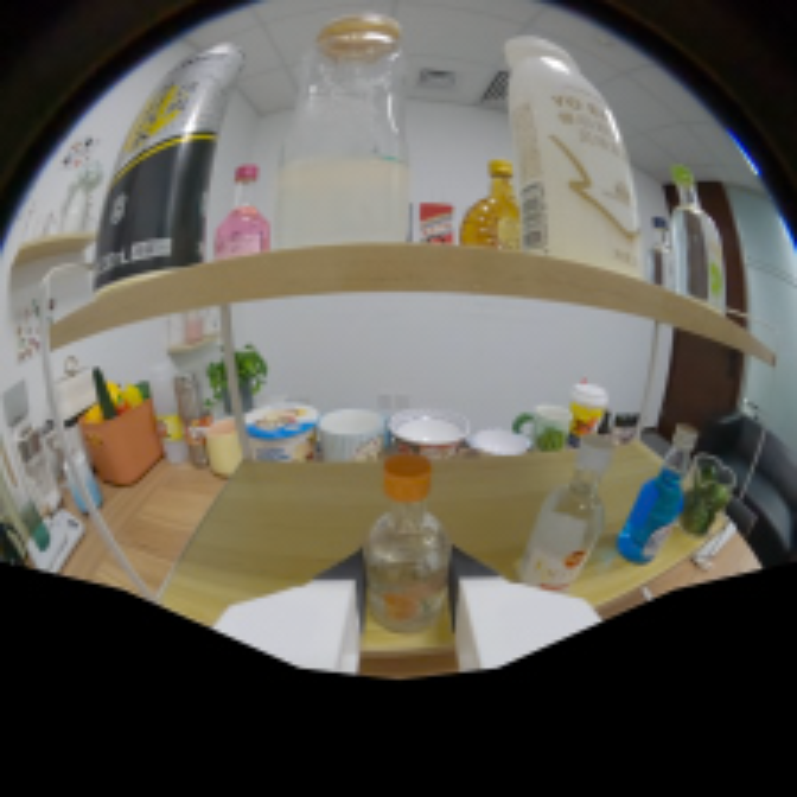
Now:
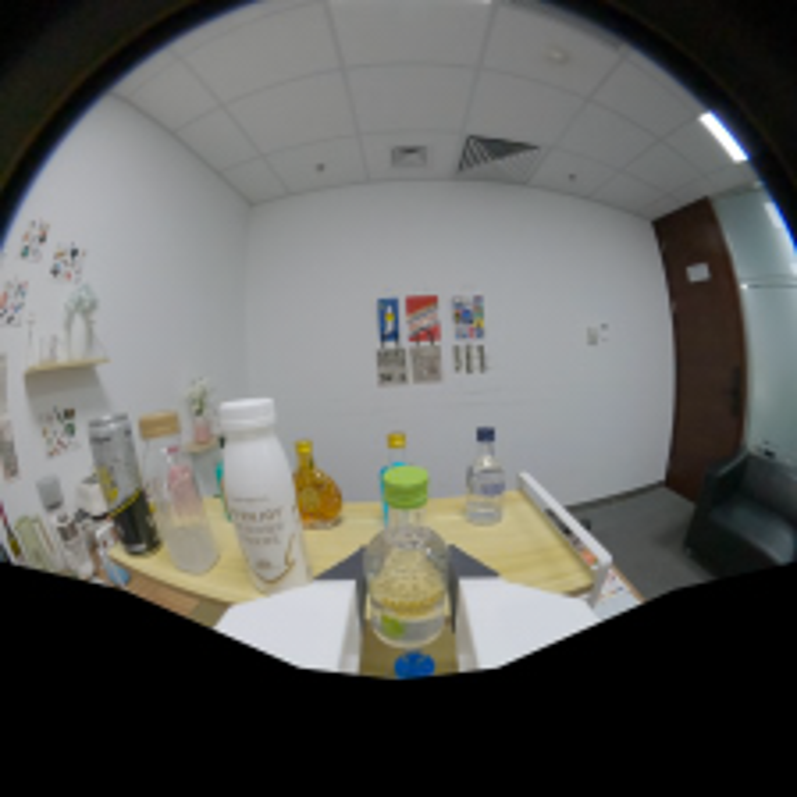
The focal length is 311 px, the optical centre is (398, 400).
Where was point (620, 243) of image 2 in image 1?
[632, 194]
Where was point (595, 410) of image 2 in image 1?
[599, 342]
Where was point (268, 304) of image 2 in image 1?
[271, 204]
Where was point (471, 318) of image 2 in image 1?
hidden
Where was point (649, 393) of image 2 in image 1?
[649, 337]
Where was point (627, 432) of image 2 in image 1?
[627, 370]
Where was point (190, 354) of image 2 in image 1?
hidden
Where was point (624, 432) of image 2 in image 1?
[624, 369]
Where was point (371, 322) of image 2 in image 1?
hidden
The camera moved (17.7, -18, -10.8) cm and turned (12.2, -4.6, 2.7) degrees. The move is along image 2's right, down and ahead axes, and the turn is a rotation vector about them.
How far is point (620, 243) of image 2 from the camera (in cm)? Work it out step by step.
In image 1: (632, 194)
Lens distortion: too large to triangulate
Depth by eye ≈ 184.6 cm
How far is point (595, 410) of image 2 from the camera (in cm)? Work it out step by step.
In image 1: (599, 342)
Lens distortion: too large to triangulate
Depth by eye ≈ 201.7 cm
